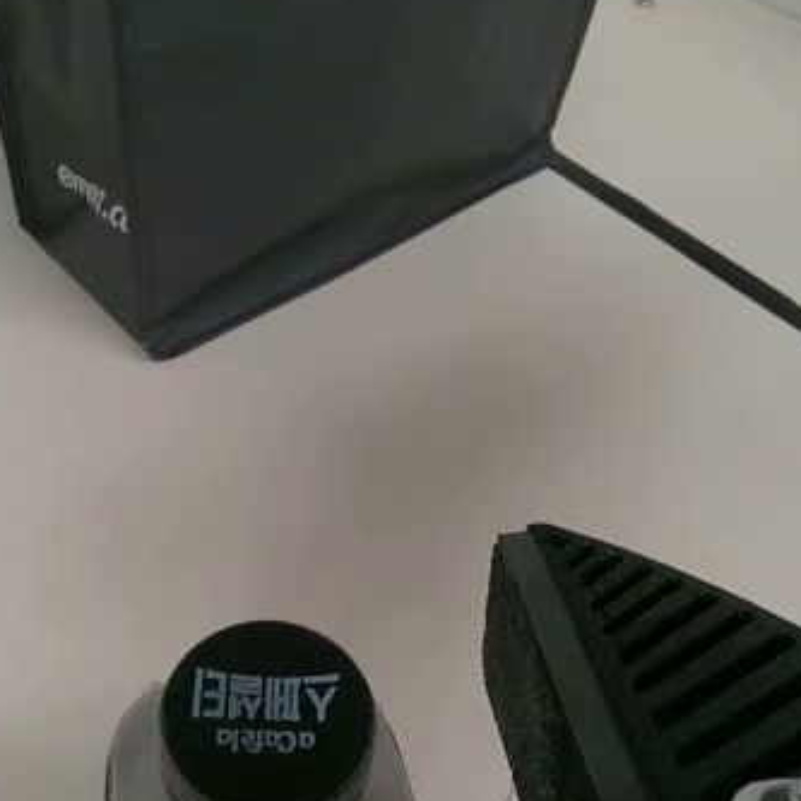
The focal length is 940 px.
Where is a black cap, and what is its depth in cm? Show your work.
Location: (268, 720)
Opposite edges: (162, 736), (374, 736)
Apparent size = 374 - 162 = 212 px
Physical size ≈ 3.7 cm
Depth = focal length * physical size / apparent size = 940 * 3.7 / 212 = 16.4 cm
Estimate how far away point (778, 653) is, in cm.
9.2
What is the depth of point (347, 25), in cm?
38.5
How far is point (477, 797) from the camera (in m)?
0.327
